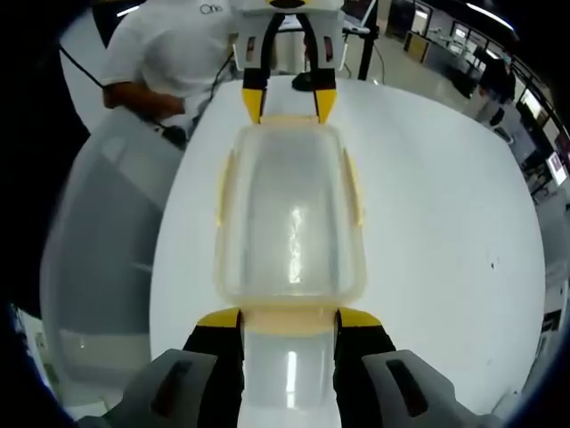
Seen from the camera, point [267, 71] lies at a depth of 138 millimetres.
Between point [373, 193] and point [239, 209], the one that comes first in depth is point [239, 209].
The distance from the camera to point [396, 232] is 224 millimetres.
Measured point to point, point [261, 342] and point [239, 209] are 153 millimetres apart.
